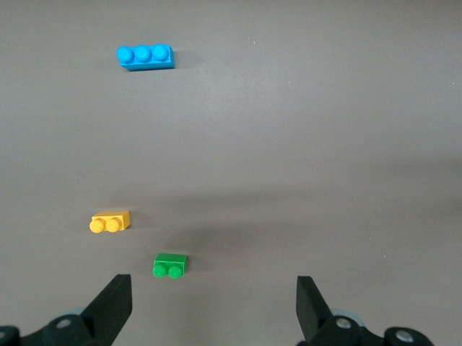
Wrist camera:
To get to the blue three-stud brick at <146, 56>, does the green brick at <170, 265> need to travel up or down in the frame?
1: down 2: up
=> 2
Relative to the blue three-stud brick at <146, 56>, is the yellow block at <110, 221> up or down in the image?
1: up 2: down
=> 2
Would you say the green brick at <170, 265> is wider than 0.1 meters?
1: No 2: Yes
=> 1
